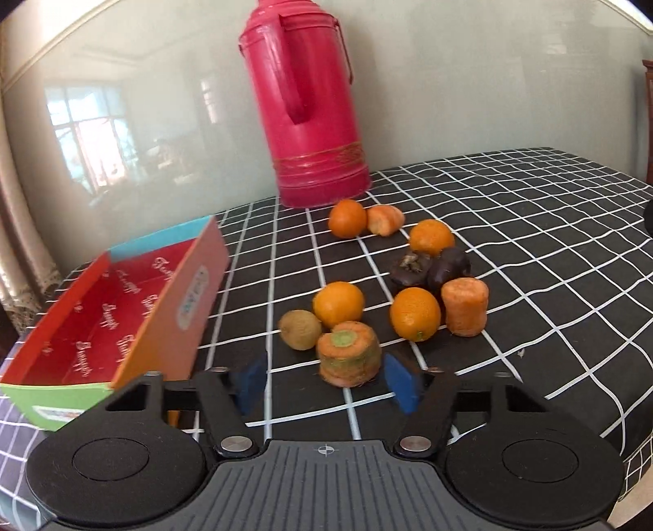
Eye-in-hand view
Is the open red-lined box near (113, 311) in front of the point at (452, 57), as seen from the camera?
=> yes
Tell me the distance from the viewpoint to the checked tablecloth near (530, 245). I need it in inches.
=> I'd estimate 9.2 in.
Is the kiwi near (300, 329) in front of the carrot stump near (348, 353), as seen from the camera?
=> no
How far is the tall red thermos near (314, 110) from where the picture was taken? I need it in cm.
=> Its depth is about 35.2 cm.
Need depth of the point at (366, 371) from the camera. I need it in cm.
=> Looks like 15.6 cm.
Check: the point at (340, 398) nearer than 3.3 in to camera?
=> no
